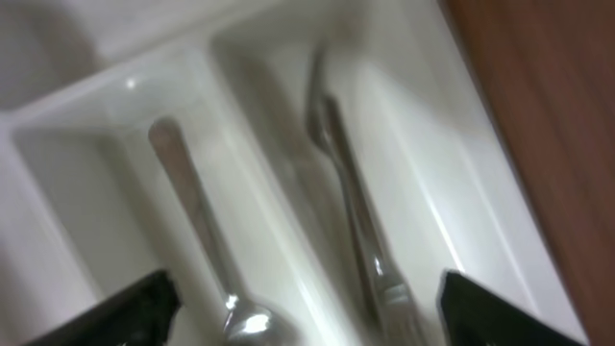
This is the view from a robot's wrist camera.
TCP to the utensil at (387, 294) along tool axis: 0.087 m
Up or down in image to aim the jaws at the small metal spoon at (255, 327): Down
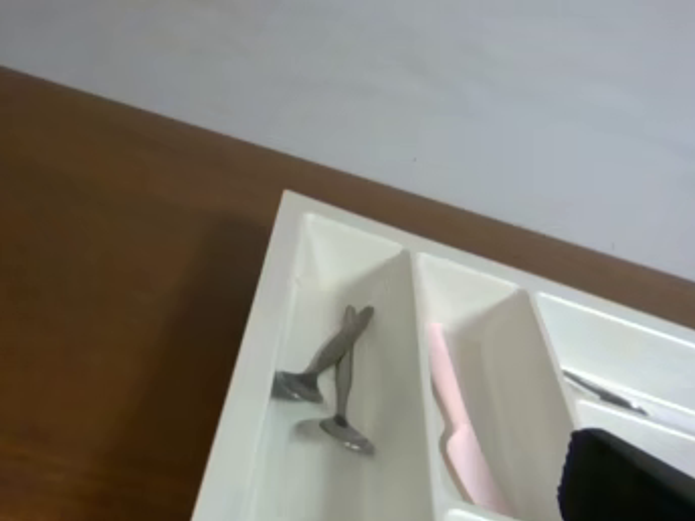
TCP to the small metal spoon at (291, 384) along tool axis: 0.212 m
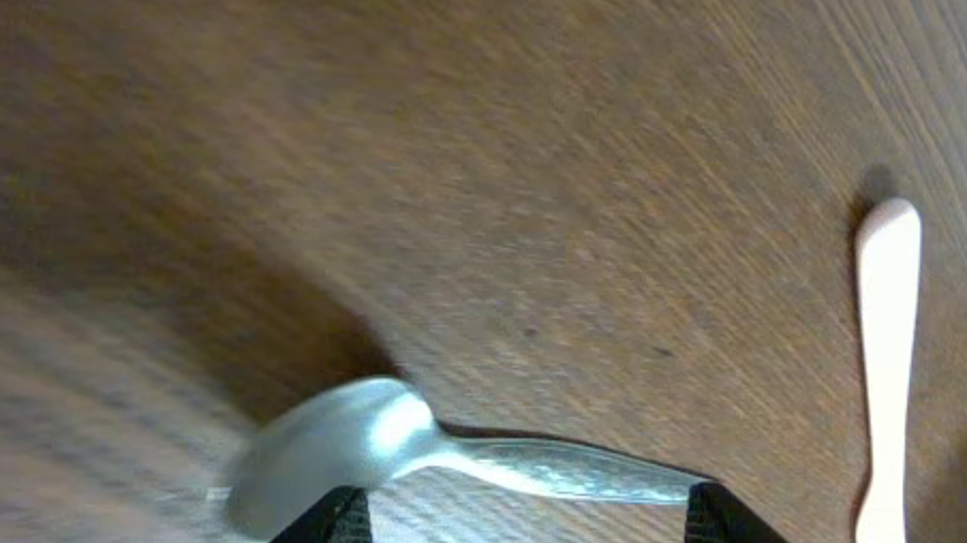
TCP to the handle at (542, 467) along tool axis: 0.042 m
